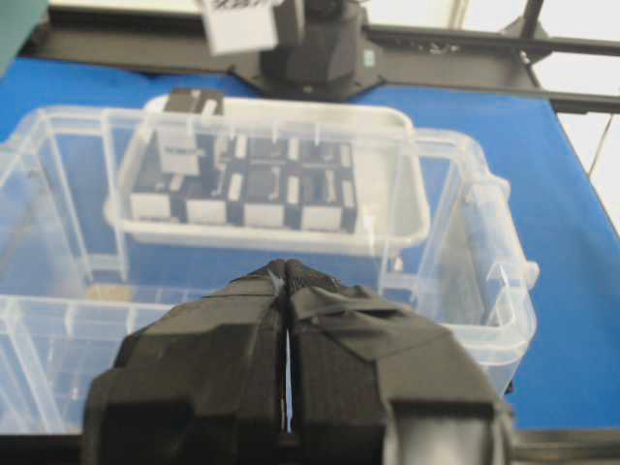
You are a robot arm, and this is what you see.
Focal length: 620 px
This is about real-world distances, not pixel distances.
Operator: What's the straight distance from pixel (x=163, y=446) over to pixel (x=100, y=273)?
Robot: 48.4 centimetres
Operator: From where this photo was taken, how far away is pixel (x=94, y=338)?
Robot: 31.4 centimetres
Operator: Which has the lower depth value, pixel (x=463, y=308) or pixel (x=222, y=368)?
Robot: pixel (x=222, y=368)
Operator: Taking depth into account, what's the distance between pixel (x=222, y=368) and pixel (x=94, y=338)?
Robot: 25.6 centimetres
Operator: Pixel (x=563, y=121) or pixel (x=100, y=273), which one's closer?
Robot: pixel (x=100, y=273)
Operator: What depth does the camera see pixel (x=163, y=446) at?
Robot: 7.0 centimetres
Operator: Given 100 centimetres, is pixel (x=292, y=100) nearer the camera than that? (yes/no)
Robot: yes
